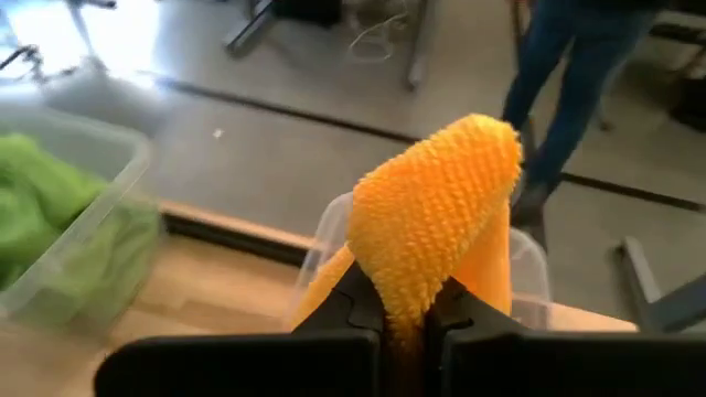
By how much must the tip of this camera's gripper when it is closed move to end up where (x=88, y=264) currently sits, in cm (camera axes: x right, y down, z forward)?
(-25.1, 3.9, 20.5)

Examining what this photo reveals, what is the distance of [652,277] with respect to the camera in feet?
4.84

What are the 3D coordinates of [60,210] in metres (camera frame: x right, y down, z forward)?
(-0.259, 0.009, 0.305)

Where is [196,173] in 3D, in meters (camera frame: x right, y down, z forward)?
(-0.772, -0.121, 1.692)

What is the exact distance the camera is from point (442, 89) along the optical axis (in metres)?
2.36

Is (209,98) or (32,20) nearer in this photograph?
(209,98)

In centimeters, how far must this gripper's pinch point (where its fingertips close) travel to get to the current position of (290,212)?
151.5

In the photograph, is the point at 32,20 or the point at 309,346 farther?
the point at 32,20

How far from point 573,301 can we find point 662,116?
1821mm

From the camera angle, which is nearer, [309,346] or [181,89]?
[309,346]

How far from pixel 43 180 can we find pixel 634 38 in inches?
61.30

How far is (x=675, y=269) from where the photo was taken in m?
1.59

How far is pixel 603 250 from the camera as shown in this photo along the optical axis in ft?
5.34

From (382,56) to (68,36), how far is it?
6.895ft

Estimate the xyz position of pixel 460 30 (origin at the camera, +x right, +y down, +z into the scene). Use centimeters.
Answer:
(83.6, -140.3, 295.6)

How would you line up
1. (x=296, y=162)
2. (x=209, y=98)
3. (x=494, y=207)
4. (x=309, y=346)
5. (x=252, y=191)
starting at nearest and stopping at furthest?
(x=309, y=346)
(x=494, y=207)
(x=252, y=191)
(x=296, y=162)
(x=209, y=98)

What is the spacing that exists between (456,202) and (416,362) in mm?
34

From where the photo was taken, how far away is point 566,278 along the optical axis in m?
1.51

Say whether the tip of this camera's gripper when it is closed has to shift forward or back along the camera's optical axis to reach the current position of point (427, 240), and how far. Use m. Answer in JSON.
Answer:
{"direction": "back", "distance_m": 0.033}

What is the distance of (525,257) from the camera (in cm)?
30.6

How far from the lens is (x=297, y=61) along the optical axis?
2.40 metres

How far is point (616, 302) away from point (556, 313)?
134.4cm

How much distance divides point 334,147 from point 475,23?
204.2 cm

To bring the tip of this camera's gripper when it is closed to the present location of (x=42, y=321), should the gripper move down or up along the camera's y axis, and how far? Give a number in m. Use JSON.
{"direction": "down", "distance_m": 0.085}

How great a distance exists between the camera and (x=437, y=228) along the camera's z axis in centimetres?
7.6

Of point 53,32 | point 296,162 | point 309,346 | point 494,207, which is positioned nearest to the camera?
point 309,346

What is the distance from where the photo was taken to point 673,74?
276.9cm
